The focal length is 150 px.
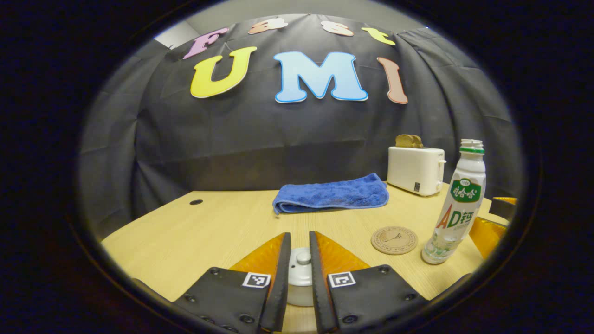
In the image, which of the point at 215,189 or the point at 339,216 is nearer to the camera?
the point at 339,216

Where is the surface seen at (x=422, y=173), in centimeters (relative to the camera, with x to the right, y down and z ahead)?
(39.1, 1.8, 33.6)

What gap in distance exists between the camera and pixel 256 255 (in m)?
0.08

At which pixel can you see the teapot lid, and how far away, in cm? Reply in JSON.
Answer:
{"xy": [300, 271], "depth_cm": 7.1}

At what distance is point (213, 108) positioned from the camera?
527 mm

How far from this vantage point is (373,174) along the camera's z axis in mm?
464

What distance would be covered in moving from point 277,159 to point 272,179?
0.09m

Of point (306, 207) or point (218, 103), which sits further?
point (218, 103)

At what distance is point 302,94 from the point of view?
521 millimetres

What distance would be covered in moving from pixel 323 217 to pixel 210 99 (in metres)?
0.70

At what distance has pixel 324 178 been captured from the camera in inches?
22.71

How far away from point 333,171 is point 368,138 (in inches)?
8.42

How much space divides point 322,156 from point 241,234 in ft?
1.38

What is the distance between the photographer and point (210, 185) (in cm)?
59.9

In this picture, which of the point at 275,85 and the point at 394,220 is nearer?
the point at 394,220

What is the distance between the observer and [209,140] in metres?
0.55

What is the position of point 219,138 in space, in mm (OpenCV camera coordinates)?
(-328, -143, 551)

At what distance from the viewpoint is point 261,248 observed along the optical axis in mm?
94
